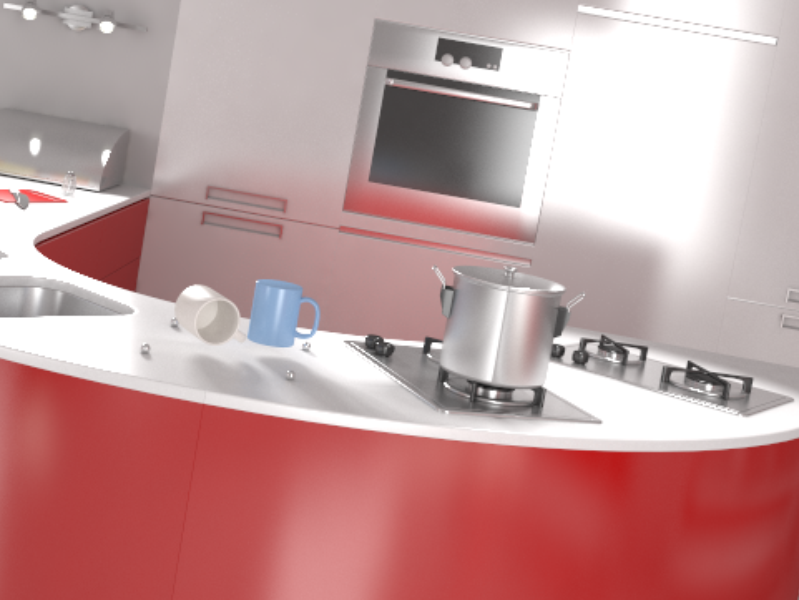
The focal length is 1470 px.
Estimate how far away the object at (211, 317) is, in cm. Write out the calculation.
Endpoints: (176, 299), (236, 330)
Actual size ≈ 11.2 cm
Apparent size = √((236 - 176)² + (330 - 299)²) = 68 px
Depth = focal length · actual size / apparent size = 1470 · 11.2 / 68 = 242.1 cm
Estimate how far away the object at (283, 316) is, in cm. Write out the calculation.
Endpoints: (250, 313), (319, 313)
Actual size ≈ 11.7 cm
Apparent size = 319 - 250 = 69 px
Depth = focal length · actual size / apparent size = 1470 · 11.7 / 69 = 249.3 cm
